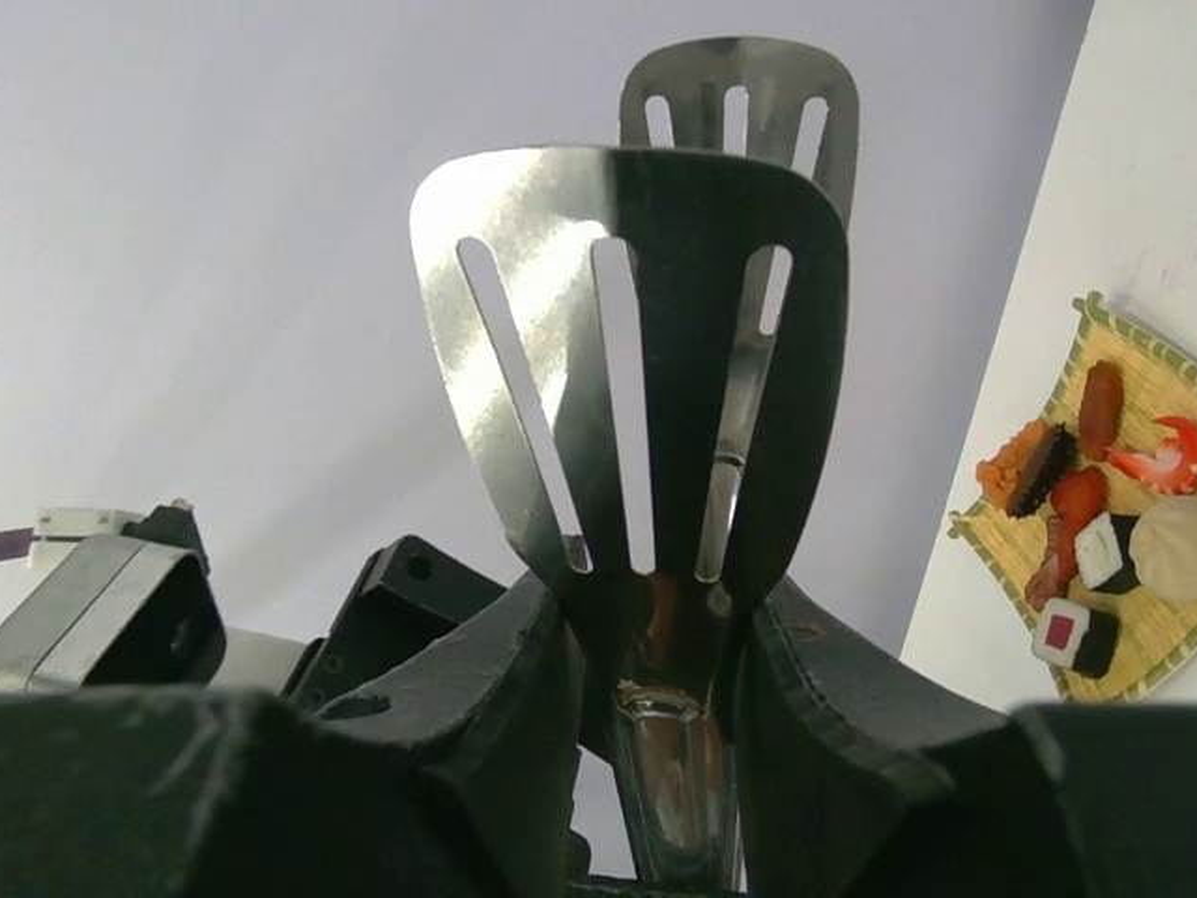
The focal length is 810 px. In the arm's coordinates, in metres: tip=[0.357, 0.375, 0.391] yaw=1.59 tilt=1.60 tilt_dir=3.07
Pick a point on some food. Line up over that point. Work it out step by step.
Food: pixel (1188, 534)
Where the gripper would land: right of the image
Offset right in the image ≈ -0.133 m
Offset up in the image ≈ 0.181 m
Image right, in the arm's axes = (cos(yaw), sin(yaw)) = (cos(1.59), sin(1.59)) = (-0.019, 1.000)
Image up, in the arm's axes = (-sin(yaw), cos(yaw)) = (-1.000, -0.019)
Move = offset right · image right + offset up · image up = -0.133 · (-0.019, 1.000) + 0.181 · (-1.000, -0.019) = (-0.178, -0.136) m
Target = tip + move = (0.357, 0.375) + (-0.178, -0.136) = (0.179, 0.239) m
Length of the move = √((-0.178)² + (-0.136)²) = 0.224 m
Lined up already (within 0.02 m)? 0.224 ≥ 0.02, so no
